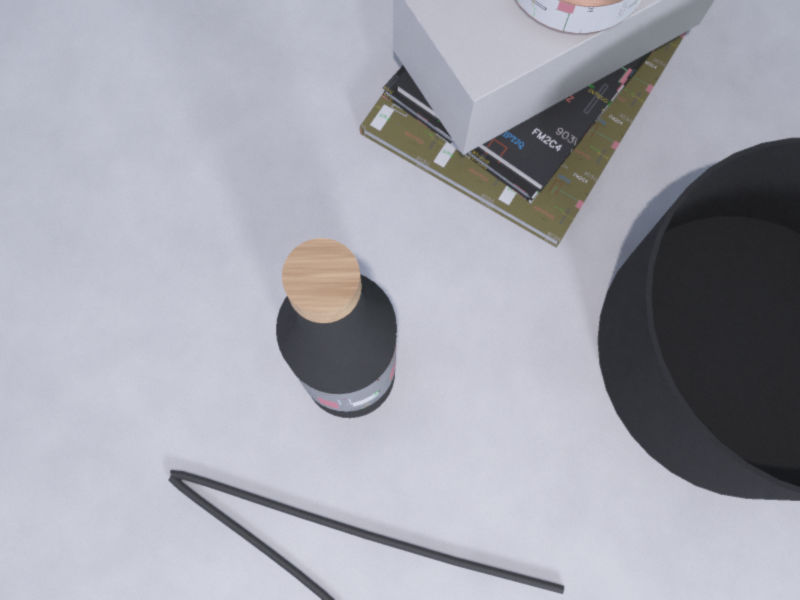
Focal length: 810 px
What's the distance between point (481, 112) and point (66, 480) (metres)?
~0.348 metres.

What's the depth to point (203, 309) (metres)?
~0.542 metres.

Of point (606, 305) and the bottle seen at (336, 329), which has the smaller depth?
The bottle seen at (336, 329).

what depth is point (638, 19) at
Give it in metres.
~0.491 metres.

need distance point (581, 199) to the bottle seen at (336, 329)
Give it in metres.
~0.276 metres.

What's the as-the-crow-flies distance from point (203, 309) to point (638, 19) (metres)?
~0.333 metres.

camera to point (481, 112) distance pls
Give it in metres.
~0.486 metres.

